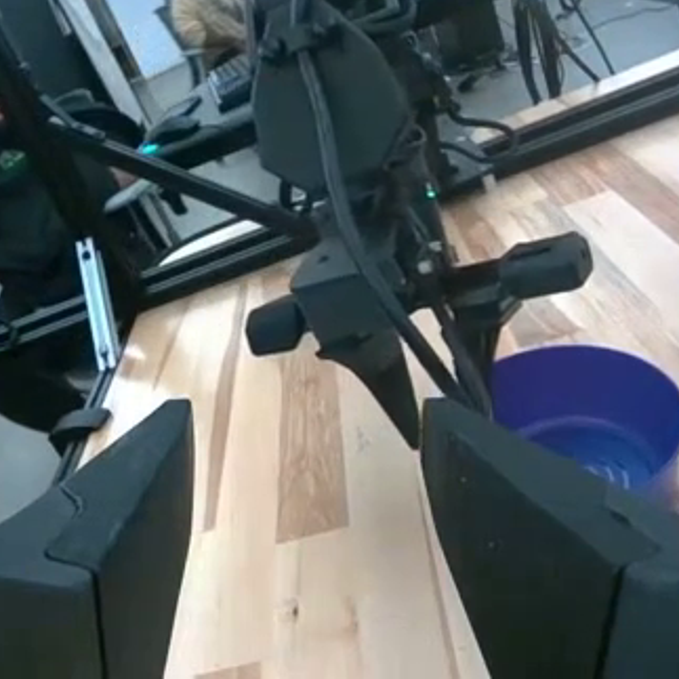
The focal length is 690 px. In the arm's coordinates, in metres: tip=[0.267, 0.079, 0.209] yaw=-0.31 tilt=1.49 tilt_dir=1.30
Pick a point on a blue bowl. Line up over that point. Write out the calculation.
Blue bowl: pixel (587, 398)
Where the gripper would land: below the image
Error right in the image ~ 0.111 m
Error up in the image ~ 0.219 m
Image right, in the arm's axes = (cos(yaw), sin(yaw)) = (cos(-0.31), sin(-0.31)) = (0.952, -0.305)
Image up, in the arm's axes = (-sin(yaw), cos(yaw)) = (0.305, 0.952)
Move = error right * image right + error up * image up = 0.111 * (0.952, -0.305) + 0.219 * (0.305, 0.952) = (0.172, 0.175) m
Goal = tip + move = (0.267, 0.079) + (0.172, 0.175) = (0.439, 0.254) m
Distance to move = sqrt(0.172**2 + 0.175**2) = 0.245 m
Lined up already (within 0.02 m)? 0.245 >= 0.02, so no
